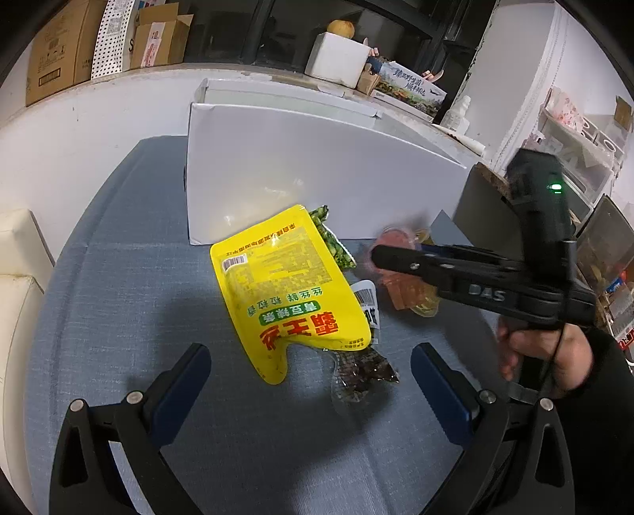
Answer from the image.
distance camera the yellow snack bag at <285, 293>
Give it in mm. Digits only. 158
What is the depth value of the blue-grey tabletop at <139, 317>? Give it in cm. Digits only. 13.6
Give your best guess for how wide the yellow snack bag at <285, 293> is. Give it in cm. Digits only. 8.4
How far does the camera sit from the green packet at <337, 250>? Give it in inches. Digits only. 8.0
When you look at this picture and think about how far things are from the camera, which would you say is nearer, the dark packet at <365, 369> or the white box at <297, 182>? dark packet
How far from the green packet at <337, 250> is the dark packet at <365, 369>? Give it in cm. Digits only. 9.9
